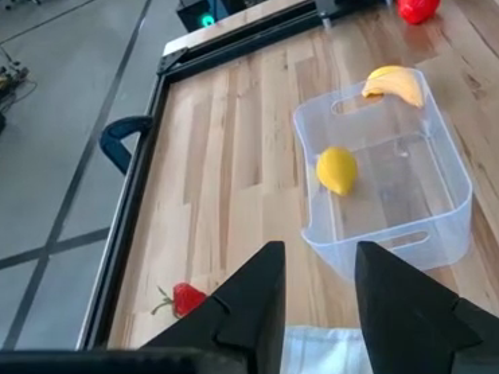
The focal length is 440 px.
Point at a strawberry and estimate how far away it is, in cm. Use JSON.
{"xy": [182, 292], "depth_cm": 46.0}
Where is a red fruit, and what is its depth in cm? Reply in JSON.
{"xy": [417, 0], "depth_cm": 62.0}
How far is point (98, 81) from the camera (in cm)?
354.8
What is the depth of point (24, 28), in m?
5.345
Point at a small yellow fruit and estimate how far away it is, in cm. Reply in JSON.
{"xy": [336, 163], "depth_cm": 47.3}
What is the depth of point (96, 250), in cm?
212.1
